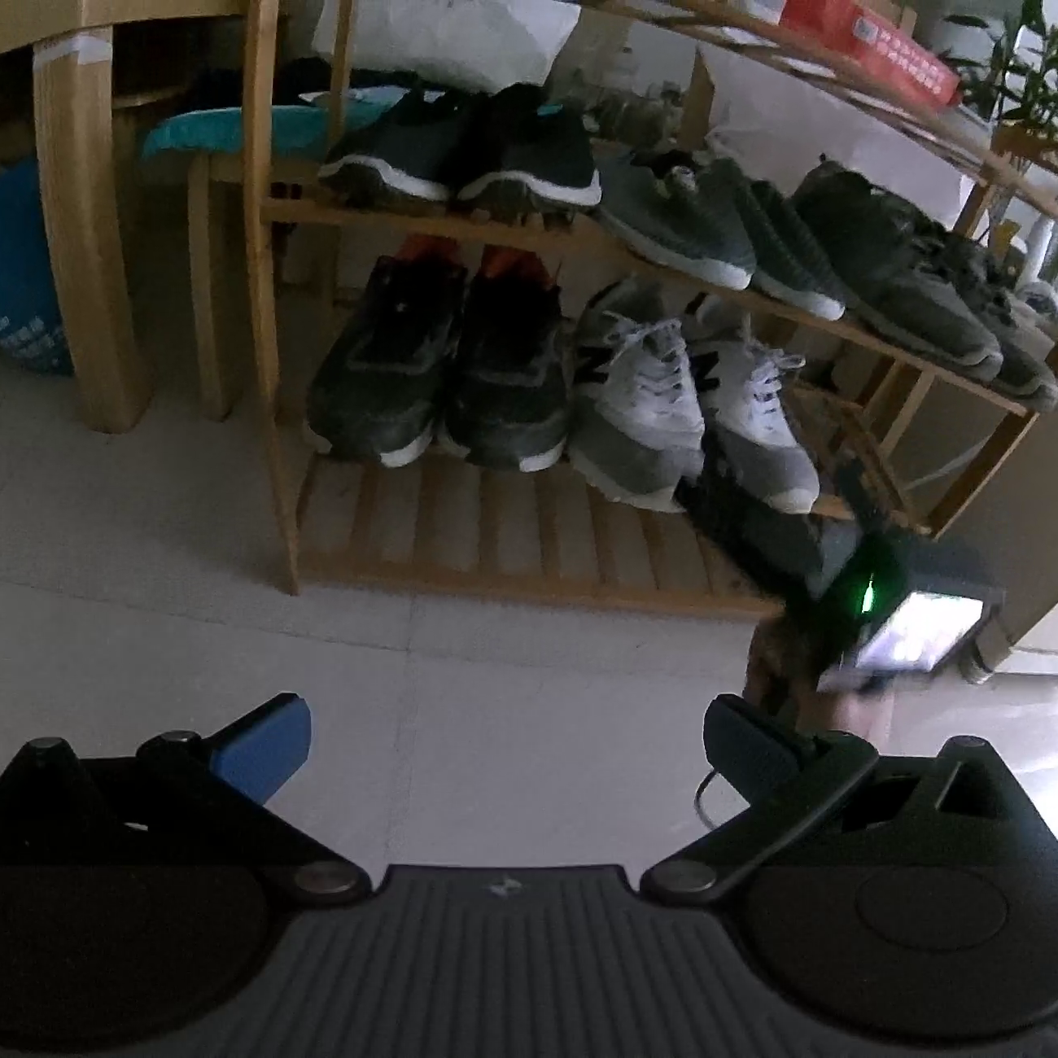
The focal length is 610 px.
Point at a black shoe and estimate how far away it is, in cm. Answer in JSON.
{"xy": [506, 402], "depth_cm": 42.6}
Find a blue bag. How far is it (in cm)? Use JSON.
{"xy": [18, 310], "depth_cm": 65.4}
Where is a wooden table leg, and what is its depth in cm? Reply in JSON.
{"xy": [94, 347], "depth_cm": 62.9}
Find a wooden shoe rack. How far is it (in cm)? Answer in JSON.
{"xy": [439, 523], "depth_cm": 69.1}
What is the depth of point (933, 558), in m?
0.209
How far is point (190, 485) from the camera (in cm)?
69.5
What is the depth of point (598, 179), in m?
0.403
